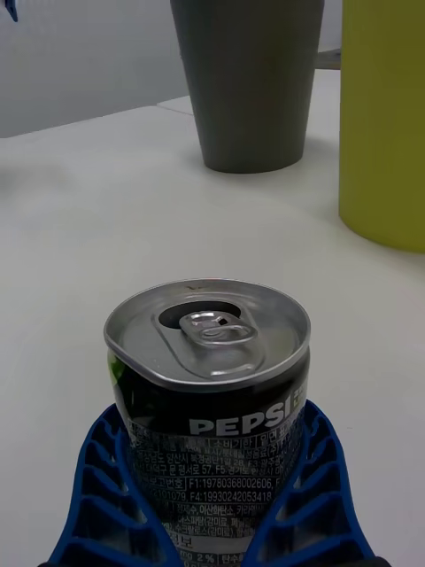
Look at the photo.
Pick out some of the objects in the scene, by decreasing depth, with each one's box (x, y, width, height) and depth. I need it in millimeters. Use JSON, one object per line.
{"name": "gray cup", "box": [171, 0, 153, 174], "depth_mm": 405}
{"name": "yellow cup", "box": [340, 0, 85, 252], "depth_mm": 273}

